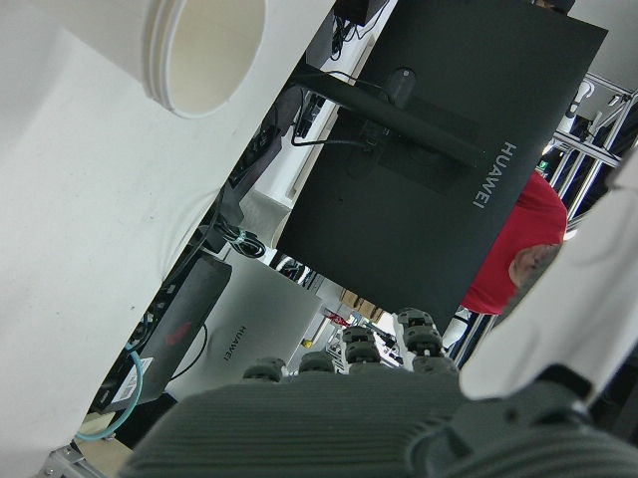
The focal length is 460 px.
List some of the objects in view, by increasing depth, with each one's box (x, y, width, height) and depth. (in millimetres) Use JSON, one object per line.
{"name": "white plastic cup", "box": [32, 0, 234, 118], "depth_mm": 243}
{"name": "teal cable", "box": [76, 344, 68, 97], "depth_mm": 623}
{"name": "black cable", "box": [129, 312, 26, 42], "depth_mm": 642}
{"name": "black cable", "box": [213, 214, 53, 44], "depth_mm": 728}
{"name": "black computer monitor", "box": [278, 0, 327, 329], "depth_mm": 730}
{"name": "black cable", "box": [330, 16, 14, 45], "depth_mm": 800}
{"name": "silver laptop", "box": [166, 251, 156, 149], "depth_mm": 860}

